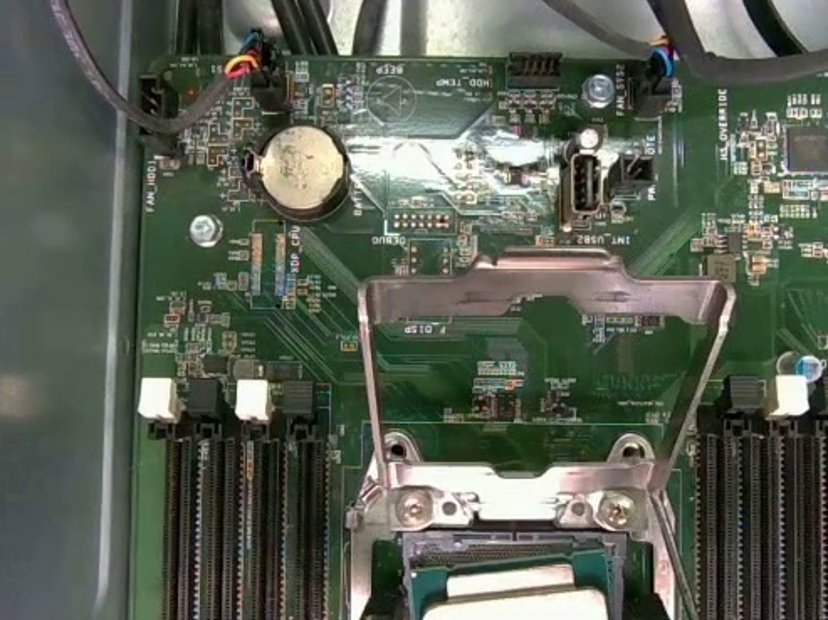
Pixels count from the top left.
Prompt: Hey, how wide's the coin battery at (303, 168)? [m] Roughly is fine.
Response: roughly 0.02 metres

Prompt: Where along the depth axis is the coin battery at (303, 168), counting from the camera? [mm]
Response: roughly 156 millimetres

